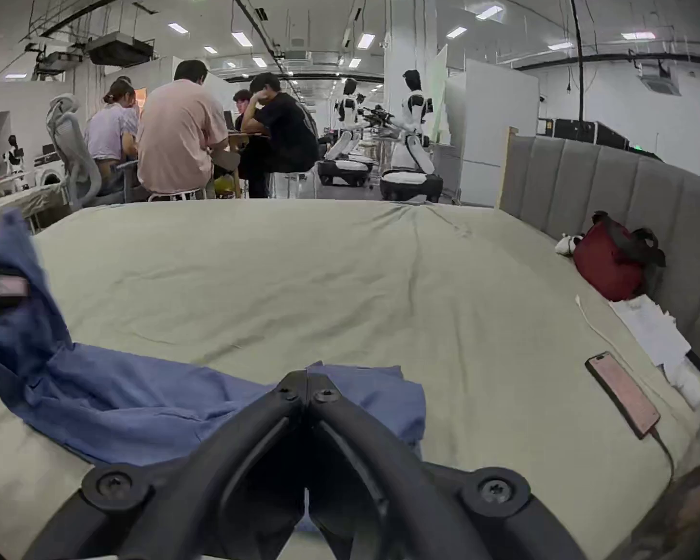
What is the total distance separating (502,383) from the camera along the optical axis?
301 mm

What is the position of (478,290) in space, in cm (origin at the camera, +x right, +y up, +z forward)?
(24.0, -2.3, 48.2)

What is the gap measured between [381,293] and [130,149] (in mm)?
1686

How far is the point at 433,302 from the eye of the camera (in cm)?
44.4

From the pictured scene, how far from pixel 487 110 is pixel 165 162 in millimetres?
3023

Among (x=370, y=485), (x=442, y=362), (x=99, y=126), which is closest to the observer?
(x=370, y=485)

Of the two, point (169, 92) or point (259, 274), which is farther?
point (169, 92)

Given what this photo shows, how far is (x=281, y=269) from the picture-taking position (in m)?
0.50

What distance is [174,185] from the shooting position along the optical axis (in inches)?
46.10

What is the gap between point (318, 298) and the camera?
43.1 centimetres

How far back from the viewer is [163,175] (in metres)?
1.12

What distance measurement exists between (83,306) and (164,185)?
3.644 feet

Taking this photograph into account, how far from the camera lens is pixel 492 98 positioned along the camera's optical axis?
228.7 centimetres

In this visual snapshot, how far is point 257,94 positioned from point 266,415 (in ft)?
6.39

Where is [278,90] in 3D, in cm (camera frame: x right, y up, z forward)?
(-45.2, 128.0, 150.8)

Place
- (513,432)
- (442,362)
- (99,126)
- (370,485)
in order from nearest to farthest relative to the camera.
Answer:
1. (370,485)
2. (513,432)
3. (442,362)
4. (99,126)

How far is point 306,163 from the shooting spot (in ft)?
5.97

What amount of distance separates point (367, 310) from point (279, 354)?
15.1 centimetres

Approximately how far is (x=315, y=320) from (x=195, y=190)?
1.29 metres

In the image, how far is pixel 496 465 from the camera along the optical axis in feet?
0.69

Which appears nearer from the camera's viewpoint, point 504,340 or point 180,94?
point 504,340

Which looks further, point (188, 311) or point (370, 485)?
point (188, 311)

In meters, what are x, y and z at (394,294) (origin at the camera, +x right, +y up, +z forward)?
(0.074, -0.024, 0.457)
